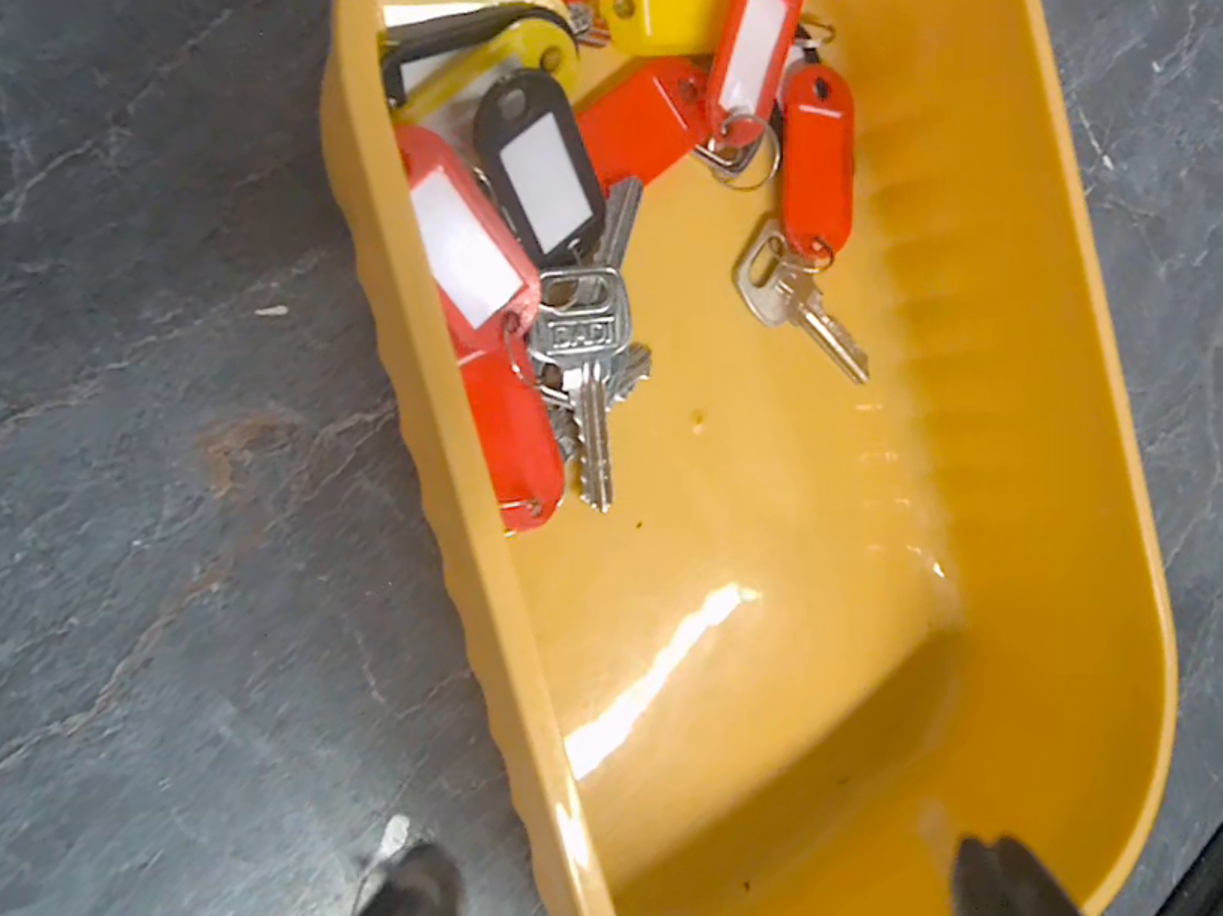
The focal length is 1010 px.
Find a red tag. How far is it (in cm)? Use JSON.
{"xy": [815, 111], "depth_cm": 26.9}
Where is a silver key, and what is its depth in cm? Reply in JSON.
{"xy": [774, 281], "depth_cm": 26.4}
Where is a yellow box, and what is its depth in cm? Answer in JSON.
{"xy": [834, 662], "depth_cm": 27.3}
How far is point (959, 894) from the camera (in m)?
0.097
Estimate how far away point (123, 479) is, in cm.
18.6
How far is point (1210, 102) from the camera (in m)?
0.396
